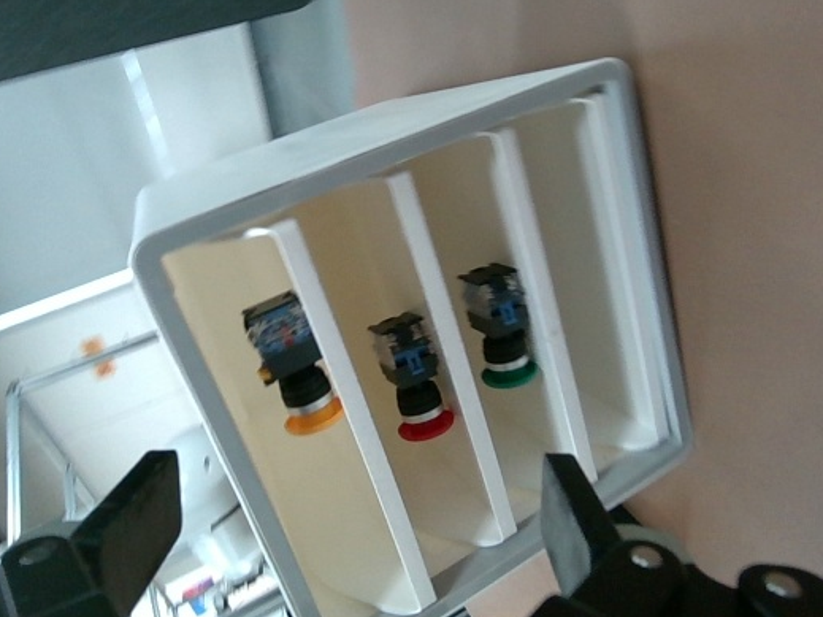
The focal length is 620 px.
With the gripper as reference, the orange button at (x=294, y=371) sits to the left.
Along the camera's viewing axis, the orange button at (x=294, y=371) is 35cm out.
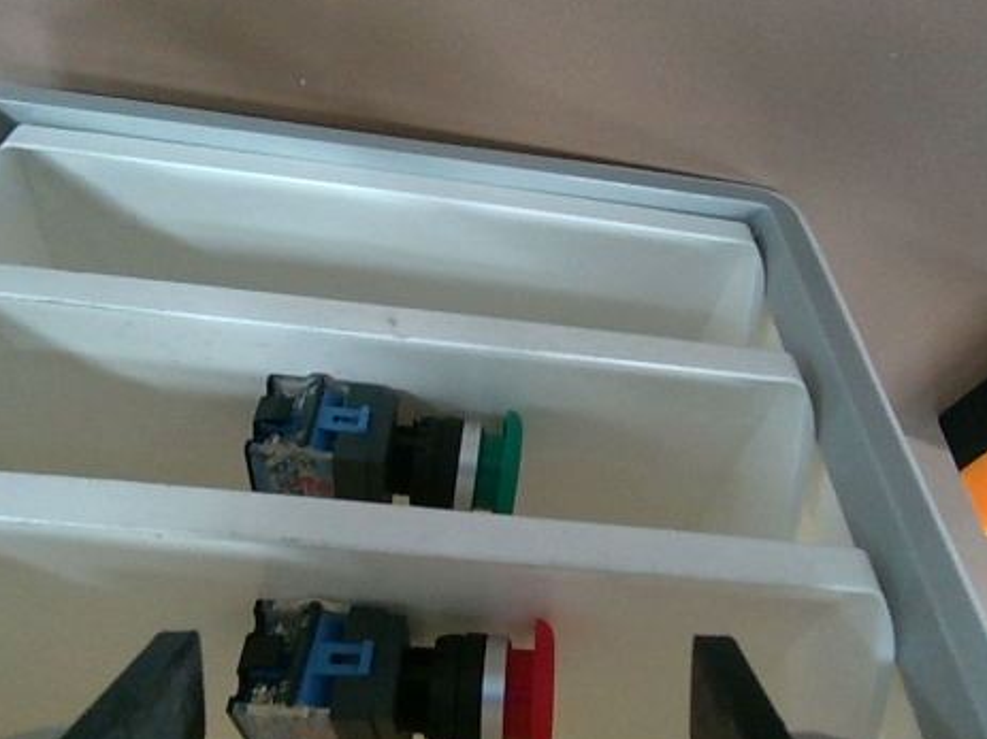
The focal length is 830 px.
With the gripper as reference, the drawer at (x=28, y=573) sits to the left.
Along the camera's viewing axis, the red-capped button at (x=399, y=684) is 20cm out.
